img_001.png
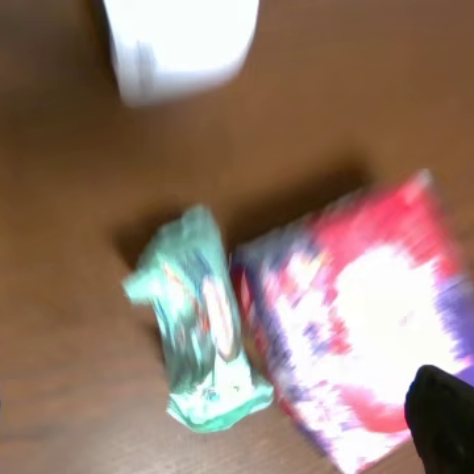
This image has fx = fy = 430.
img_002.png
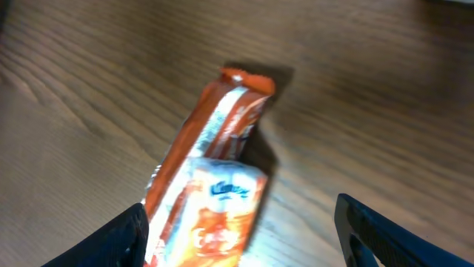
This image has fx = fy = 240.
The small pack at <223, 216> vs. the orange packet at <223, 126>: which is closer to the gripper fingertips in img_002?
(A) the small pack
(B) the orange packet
A
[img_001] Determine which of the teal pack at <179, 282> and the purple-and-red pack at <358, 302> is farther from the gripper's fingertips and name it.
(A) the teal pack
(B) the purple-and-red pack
B
